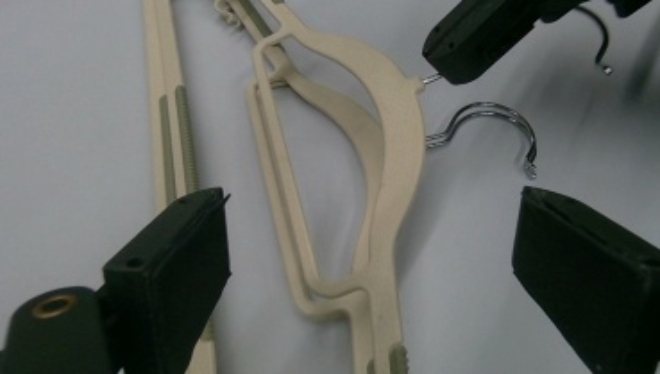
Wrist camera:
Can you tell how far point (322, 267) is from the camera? ~7.4 inches.
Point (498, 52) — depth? ~6.4 inches.
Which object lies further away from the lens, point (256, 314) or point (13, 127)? Point (13, 127).
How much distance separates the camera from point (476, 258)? ~7.4 inches.
